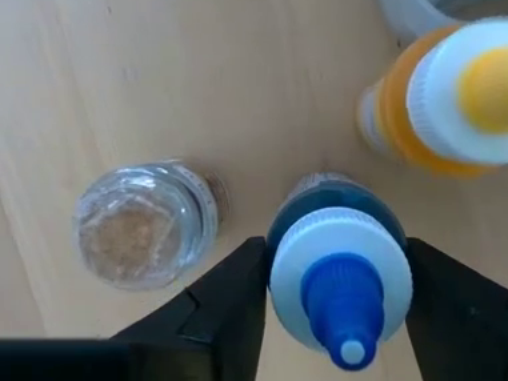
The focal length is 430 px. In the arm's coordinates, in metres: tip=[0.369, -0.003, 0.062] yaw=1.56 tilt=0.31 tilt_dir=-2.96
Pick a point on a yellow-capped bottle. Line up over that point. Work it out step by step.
Yellow-capped bottle: at (462, 111)
Going straight down, the gripper lands at: (331, 256)
Offset right in the picture ≈ 0.023 m
Offset up in the picture ≈ 0.033 m
Picture right, in the arm's axes = (cos(yaw), sin(yaw)) = (cos(1.56), sin(1.56)) = (0.011, 1.000)
Picture up, in the arm's axes = (-sin(yaw), cos(yaw)) = (-1.000, 0.011)
Move = offset right × picture right + offset up × picture up = 0.023 × (0.011, 1.000) + 0.033 × (-1.000, 0.011) = (-0.033, 0.023) m
Goal = tip + move = (0.369, -0.003) + (-0.033, 0.023) = (0.336, 0.020) m
Distance to move = √((-0.033)² + 0.023²) = 0.040 m
Lined up before moving (within 0.02 m)? 0.040 ≥ 0.02, so no
